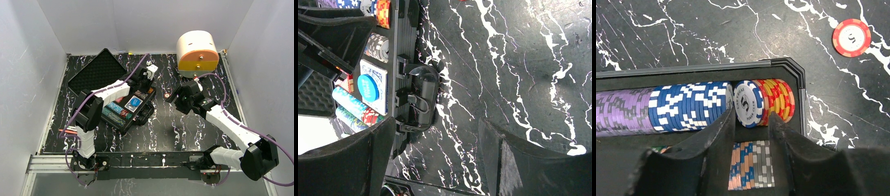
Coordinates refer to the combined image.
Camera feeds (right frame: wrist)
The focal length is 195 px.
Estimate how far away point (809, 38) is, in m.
0.207
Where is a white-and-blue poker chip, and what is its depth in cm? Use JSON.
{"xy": [747, 104], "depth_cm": 15.8}
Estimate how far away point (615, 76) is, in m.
0.165
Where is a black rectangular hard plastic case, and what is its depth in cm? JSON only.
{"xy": [679, 68], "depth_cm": 16.1}
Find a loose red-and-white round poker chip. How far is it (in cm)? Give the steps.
Location: (851, 38)
Edges: (837, 52), (865, 24)
Size in the image = √((865 − 837)² + (52 − 24)²) = 40 px
True size ≈ 4.0 cm
Depth = focal length × true size ÷ size in the image = 195 × 4.0 ÷ 40 = 19.5 cm
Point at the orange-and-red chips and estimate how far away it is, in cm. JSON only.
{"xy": [779, 98], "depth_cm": 15.2}
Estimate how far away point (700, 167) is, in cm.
5.7
